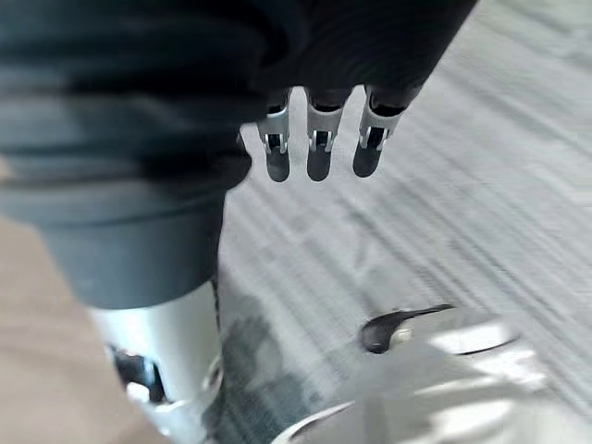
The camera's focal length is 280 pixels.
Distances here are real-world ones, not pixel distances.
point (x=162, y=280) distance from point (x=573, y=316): 67.1 centimeters.
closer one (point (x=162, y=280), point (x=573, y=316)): Point (x=162, y=280).
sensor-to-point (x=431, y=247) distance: 57.5 centimeters.
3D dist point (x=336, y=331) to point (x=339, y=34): 56.4 centimeters.
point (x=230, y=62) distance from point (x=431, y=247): 60.5 centimeters.
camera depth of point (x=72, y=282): 6.8 centimeters.
